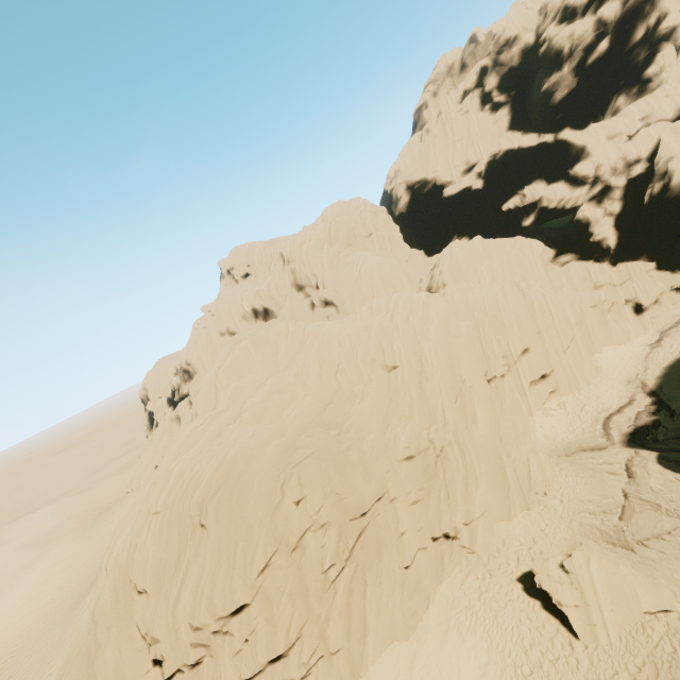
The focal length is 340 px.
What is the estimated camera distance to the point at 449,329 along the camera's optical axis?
27812 mm

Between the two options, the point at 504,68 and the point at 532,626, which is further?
the point at 504,68

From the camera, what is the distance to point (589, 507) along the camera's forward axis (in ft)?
61.6

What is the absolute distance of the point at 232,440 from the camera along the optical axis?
1877 cm

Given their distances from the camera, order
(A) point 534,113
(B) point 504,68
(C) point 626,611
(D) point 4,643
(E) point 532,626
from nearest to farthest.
(C) point 626,611 → (E) point 532,626 → (D) point 4,643 → (A) point 534,113 → (B) point 504,68

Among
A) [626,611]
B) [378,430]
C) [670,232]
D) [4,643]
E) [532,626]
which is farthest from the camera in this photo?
[670,232]

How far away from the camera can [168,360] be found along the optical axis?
69.3m

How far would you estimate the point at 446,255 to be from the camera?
39344 mm

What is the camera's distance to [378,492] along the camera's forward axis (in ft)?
60.7

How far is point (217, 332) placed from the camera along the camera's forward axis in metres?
43.0

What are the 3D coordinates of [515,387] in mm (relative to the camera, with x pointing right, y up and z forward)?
(14505, -3900, 28047)

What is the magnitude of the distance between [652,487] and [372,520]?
1517 cm

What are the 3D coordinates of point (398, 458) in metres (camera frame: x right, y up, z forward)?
(3.60, -7.23, 20.75)

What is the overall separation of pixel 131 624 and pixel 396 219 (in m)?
53.0

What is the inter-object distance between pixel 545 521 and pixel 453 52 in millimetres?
62577

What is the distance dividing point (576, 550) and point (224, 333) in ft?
127

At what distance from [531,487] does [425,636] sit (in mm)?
10737

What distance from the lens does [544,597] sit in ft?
51.4

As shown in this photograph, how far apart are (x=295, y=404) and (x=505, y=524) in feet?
47.1

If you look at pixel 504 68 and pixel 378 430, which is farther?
pixel 504 68

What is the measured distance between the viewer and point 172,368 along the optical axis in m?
66.1

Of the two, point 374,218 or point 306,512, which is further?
point 374,218

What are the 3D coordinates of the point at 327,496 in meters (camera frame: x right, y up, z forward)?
(-0.62, -7.90, 17.14)
